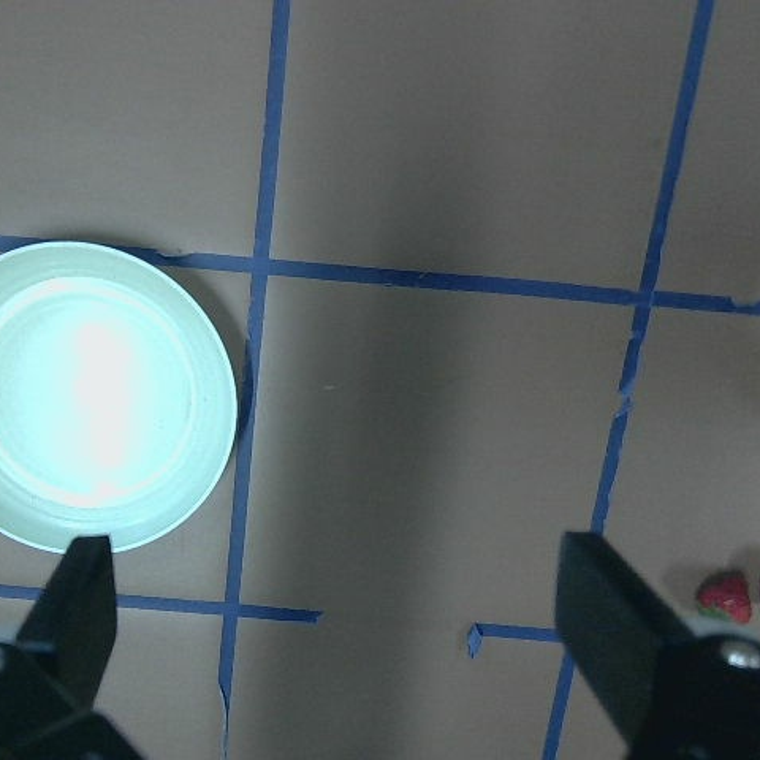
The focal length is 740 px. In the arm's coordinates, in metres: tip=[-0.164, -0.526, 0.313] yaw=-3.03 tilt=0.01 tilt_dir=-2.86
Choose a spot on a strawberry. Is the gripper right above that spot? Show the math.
Strawberry: pixel (722, 594)
Spot straight below the gripper: (306, 338)
Offset right in the image ≈ 0.275 m
Offset up in the image ≈ -0.174 m
Image right, in the arm's axes = (cos(yaw), sin(yaw)) = (cos(-3.03), sin(-3.03)) = (-0.994, -0.111)
Image up, in the arm's axes = (-sin(yaw), cos(yaw)) = (0.111, -0.994)
Move = offset right × image right + offset up × image up = 0.275 × (-0.994, -0.111) + (-0.174) × (0.111, -0.994) = (-0.293, 0.142) m
Goal = tip + move = (-0.164, -0.526) + (-0.293, 0.142) = (-0.457, -0.384) m
Distance to move = √((-0.293)² + 0.142²) = 0.326 m
Lined up (within 0.02 m)? 0.326 ≥ 0.02, so no
